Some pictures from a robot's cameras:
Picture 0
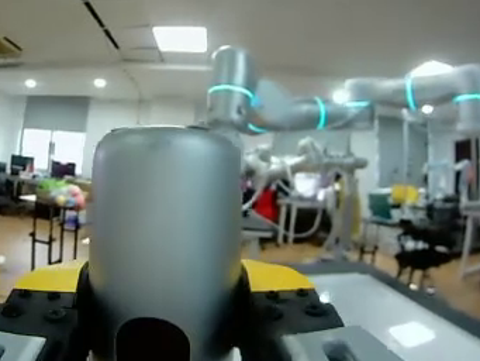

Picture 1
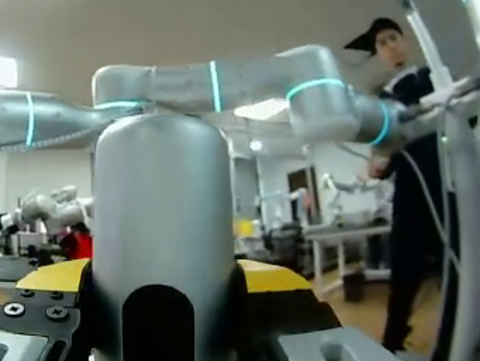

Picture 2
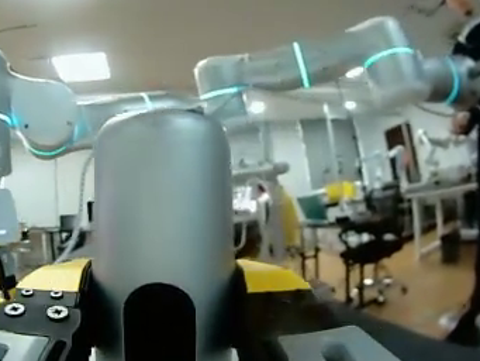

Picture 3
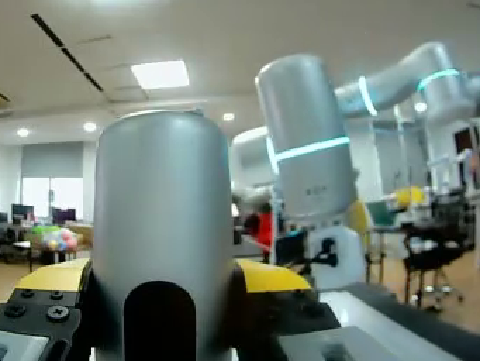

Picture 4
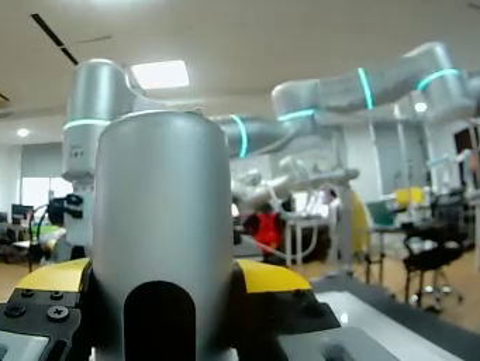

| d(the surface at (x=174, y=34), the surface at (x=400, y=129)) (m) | 3.9 |
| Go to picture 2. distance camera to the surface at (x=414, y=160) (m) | 4.6 |
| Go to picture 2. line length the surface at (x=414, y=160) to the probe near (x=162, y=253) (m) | 5.5 |
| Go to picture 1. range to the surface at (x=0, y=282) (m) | 1.0 |
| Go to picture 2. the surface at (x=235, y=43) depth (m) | 3.1 |
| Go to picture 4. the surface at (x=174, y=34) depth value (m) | 2.5 |
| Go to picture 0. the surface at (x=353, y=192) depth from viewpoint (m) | 2.3 |
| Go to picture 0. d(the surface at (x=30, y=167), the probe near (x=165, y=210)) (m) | 5.8 |
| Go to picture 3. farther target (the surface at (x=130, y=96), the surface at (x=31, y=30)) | surface at (x=130, y=96) |
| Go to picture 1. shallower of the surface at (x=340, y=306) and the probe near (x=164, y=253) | probe near (x=164, y=253) |
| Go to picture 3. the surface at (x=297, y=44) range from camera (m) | 3.0 |
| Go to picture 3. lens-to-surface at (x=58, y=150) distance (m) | 4.9 |
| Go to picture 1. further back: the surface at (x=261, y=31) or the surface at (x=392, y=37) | surface at (x=261, y=31) |
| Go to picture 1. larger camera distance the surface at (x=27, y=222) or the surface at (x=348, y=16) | surface at (x=348, y=16) |
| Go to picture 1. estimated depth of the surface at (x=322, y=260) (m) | 4.4 |
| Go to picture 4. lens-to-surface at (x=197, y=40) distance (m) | 2.7 |
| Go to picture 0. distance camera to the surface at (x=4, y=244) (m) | 2.6 |
